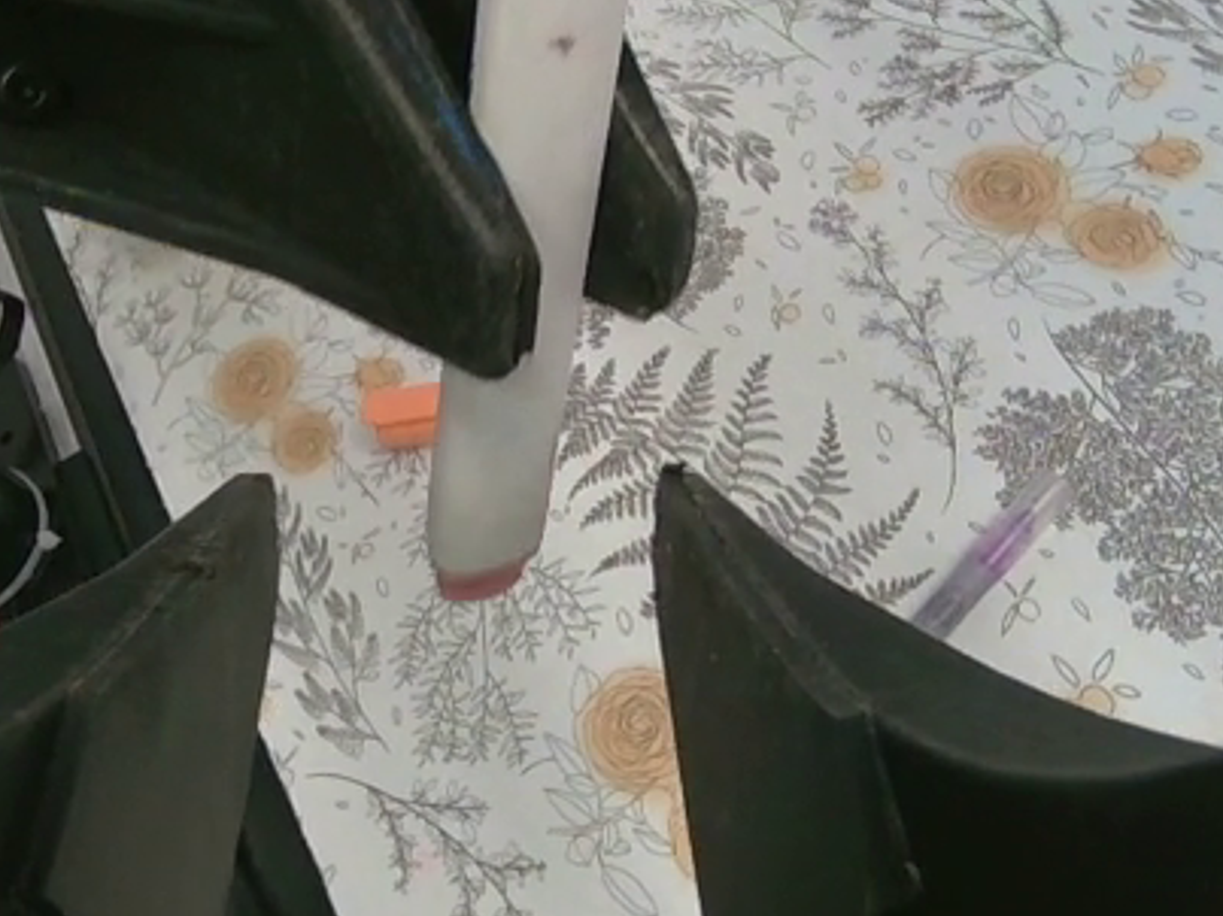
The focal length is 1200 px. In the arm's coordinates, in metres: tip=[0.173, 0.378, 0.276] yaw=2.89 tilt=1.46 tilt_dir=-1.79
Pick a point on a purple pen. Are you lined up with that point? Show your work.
Purple pen: pixel (1018, 529)
Where the gripper would land if lowered vertically: (466, 500)
Error right in the picture: about 0.101 m
Error up in the picture: about 0.093 m (measured parallel to the ground, though from here the point appears below the landing spot)
Picture right, in the arm's axes = (cos(yaw), sin(yaw)) = (cos(2.89), sin(2.89)) = (-0.969, 0.249)
Picture up, in the arm's axes = (-sin(yaw), cos(yaw)) = (-0.249, -0.969)
Move = error right * picture right + error up * picture up = 0.101 * (-0.969, 0.249) + 0.093 * (-0.249, -0.969) = (-0.121, -0.065) m
New position = tip + move = (0.173, 0.378) + (-0.121, -0.065) = (0.052, 0.313) m
Distance to move = sqrt((-0.121)^2 + (-0.065)^2) = 0.137 m
Lined up (within 0.02 m)? 0.137 >= 0.02, so no
